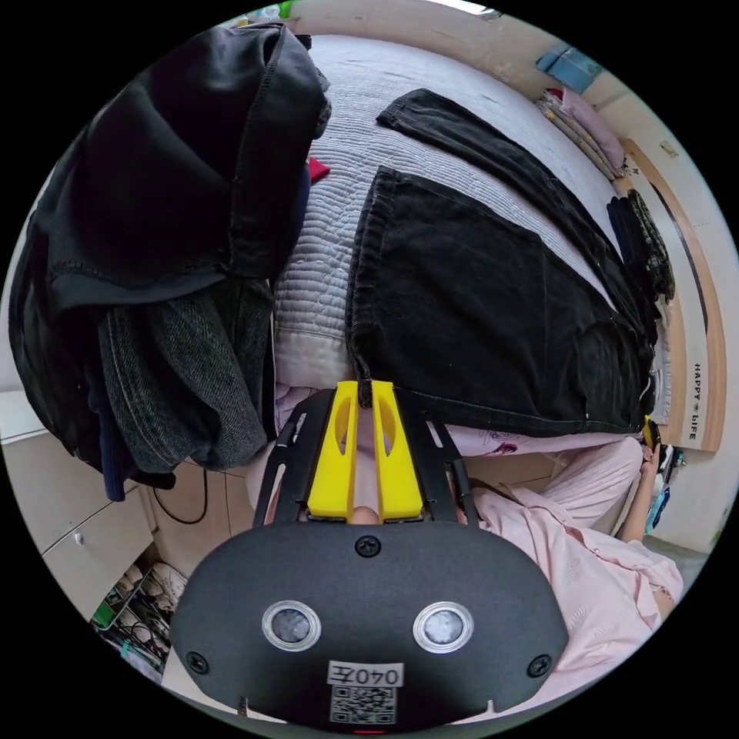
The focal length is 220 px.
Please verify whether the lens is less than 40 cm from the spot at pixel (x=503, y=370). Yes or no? yes
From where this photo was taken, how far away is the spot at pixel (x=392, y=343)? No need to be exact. I'd estimate 20 cm.
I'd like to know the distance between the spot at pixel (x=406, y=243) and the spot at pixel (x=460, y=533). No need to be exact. Roughly 25 cm in a straight line.
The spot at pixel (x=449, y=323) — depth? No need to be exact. Close to 22 cm.
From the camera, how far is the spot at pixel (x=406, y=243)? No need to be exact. Estimated at 21 cm.
